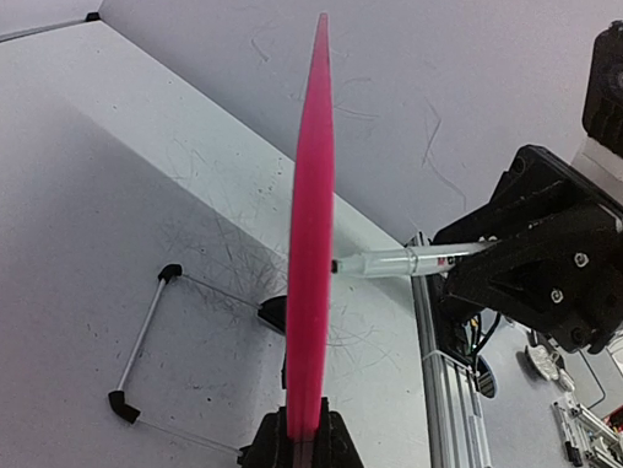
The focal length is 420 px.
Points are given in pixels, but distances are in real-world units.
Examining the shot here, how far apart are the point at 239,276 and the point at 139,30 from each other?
517mm

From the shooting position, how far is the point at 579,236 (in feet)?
0.473

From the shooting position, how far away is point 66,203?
1.089 ft

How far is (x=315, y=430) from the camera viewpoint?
0.080 metres

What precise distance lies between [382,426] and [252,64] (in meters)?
0.575

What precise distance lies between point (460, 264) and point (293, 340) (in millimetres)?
96

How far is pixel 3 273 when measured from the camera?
248 mm

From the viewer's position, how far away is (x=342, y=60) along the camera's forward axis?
2.110ft

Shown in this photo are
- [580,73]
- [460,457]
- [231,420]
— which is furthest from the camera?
[580,73]

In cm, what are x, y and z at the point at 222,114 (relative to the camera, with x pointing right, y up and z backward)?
(-14.6, 19.4, -65.5)

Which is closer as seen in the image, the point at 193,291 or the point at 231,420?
the point at 231,420

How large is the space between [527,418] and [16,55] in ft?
3.120

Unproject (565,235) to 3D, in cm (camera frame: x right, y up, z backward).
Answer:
(10.1, -0.2, -14.4)

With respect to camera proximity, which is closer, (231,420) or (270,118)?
(231,420)

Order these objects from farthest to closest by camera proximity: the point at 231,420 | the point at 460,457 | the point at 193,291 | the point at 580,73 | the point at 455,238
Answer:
the point at 580,73 > the point at 460,457 > the point at 193,291 > the point at 231,420 > the point at 455,238

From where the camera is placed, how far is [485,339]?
0.626 m

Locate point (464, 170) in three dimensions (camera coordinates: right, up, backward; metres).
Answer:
(0.276, 0.113, -0.714)

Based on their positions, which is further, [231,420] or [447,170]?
[447,170]

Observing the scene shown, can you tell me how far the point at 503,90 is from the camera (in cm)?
63.3

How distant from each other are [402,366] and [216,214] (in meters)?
0.296

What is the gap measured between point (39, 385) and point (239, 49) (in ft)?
1.946

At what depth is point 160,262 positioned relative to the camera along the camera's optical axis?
367 mm

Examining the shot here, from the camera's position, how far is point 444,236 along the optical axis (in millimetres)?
155
